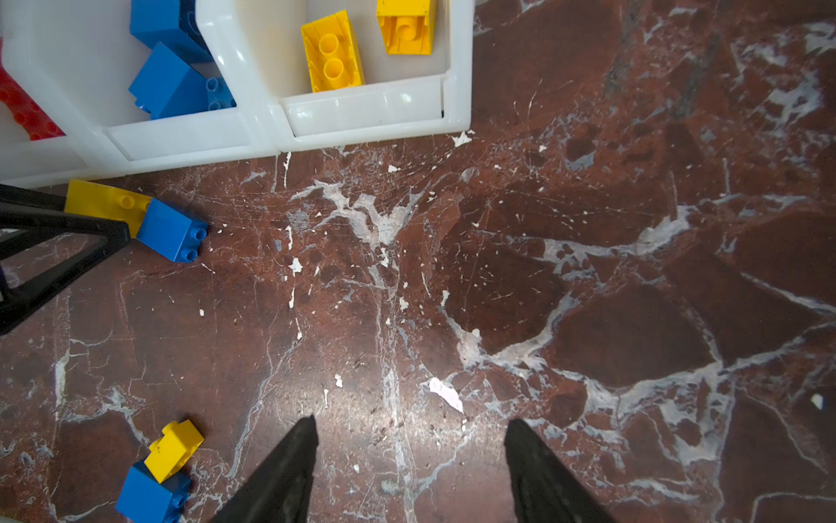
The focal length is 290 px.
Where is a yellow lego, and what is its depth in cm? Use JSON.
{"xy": [97, 200], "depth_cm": 20.5}
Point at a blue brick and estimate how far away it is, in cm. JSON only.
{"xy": [172, 231], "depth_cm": 21.2}
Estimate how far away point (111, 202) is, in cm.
20.4
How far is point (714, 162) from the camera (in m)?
0.174
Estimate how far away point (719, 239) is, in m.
0.172
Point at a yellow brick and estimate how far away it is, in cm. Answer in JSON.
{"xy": [172, 449], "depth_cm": 20.5}
